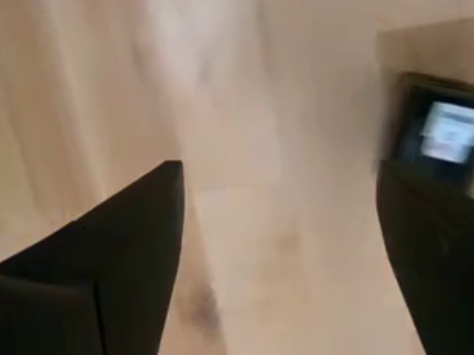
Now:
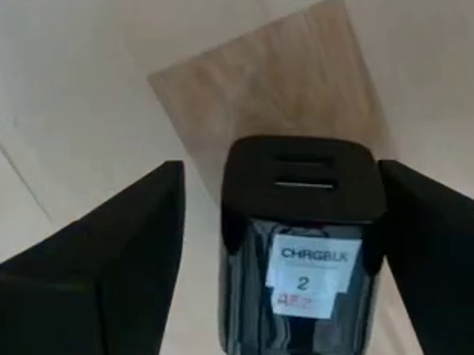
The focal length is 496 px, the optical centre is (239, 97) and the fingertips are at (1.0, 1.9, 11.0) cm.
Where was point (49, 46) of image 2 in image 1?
[326, 1]
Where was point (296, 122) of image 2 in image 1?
[459, 76]
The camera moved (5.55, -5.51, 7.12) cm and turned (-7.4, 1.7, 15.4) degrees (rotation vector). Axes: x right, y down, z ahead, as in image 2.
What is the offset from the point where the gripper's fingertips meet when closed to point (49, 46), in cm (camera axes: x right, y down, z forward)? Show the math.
Same point in image 1: (326, 1)
Lens distortion: small
With the camera's turn undone = (326, 1) rotated by (7.4, -1.7, -15.4) degrees = (276, -85)
Shift in x = 276 - 49 = 227 px
Pixels from centre = 276 - 239 = 37 px
Depth = (focal length * move right - pixels from centre * move ahead) / shift = (496 * 5.55 - 37 * 7.12) / 227 = (2752.8 - 263.44) / 227 = 2489.36 / 227 = 11.0 cm
Right of the camera = (x - centre x) * depth / focal length = (49 - 239) * 11.0 / 496 = -4.2 cm
Down from the camera = (y - centre y) * depth / focal length = (46 - 97) * 11.0 / 496 = -1.1 cm
From the fingertips = (right, down, depth) - fingertips = (-4.2, -1.1, 11.0) - (1.0, 1.9, 11.0) = (-5.2, -3.0, 0.0) cm
Would the fingertips close on that exact spot? no
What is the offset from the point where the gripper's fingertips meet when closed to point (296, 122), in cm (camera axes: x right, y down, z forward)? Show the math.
Same point in image 1: (459, 76)
Lens distortion: small
With the camera's turn undone = (459, 76) rotated by (7.4, -1.7, -15.4) degrees = (424, -44)
Shift in y = -44 - 122 = -166 px
Pixels from centre = -44 - 97 = -141 px
Depth = (focal length * move down - pixels from centre * move ahead) / shift = (496 * (-5.51) - (-141) * 7.12) / (-166) = (-2732.96 - (-1003.92)) / (-166) = -1729.04 / (-166) = 10.4 cm
Right of the camera = (x - centre x) * depth / focal length = (296 - 239) * 10.4 / 496 = 1.2 cm
Down from the camera = (y - centre y) * depth / focal length = (122 - 97) * 10.4 / 496 = 0.5 cm
From the fingertips = (right, down, depth) - fingertips = (1.2, 0.5, 10.4) - (1.0, 1.9, 11.0) = (0.2, -1.4, -0.6) cm
Would the fingertips close on that exact spot? maybe
